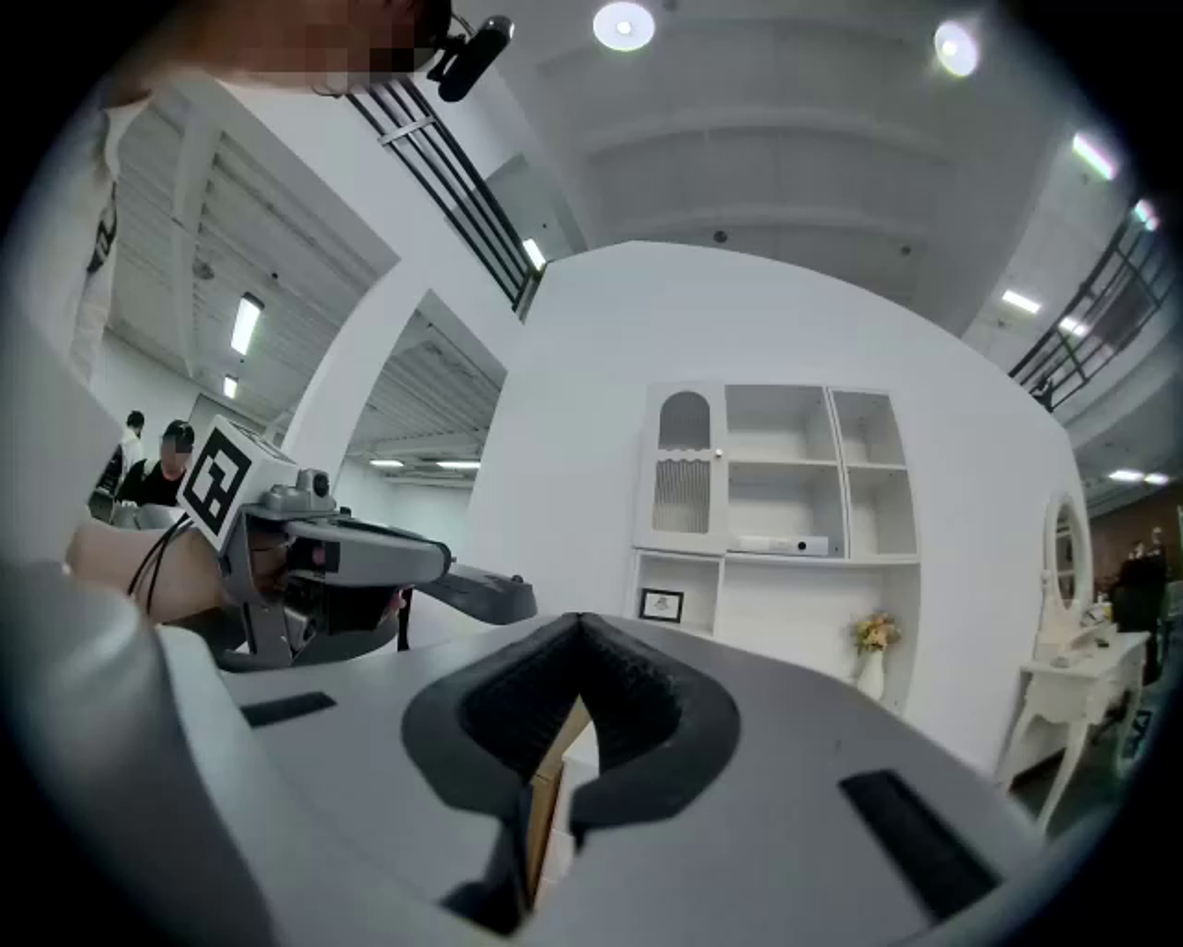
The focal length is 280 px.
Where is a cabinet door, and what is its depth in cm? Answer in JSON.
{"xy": [682, 468], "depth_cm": 92.3}
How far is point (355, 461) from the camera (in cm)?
504.3
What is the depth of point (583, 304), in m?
1.826
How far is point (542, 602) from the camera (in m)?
1.185
